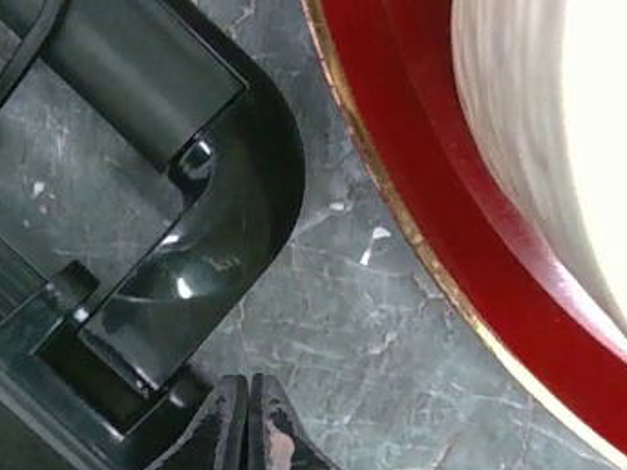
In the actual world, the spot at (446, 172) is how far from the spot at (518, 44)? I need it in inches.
about 2.7 in
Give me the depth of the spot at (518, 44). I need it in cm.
about 8.2 cm
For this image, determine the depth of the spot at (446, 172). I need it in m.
about 0.150 m
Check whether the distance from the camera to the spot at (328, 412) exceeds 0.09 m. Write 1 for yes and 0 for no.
1
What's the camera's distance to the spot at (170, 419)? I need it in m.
about 0.131 m
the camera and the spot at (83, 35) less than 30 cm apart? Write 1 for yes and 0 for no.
1
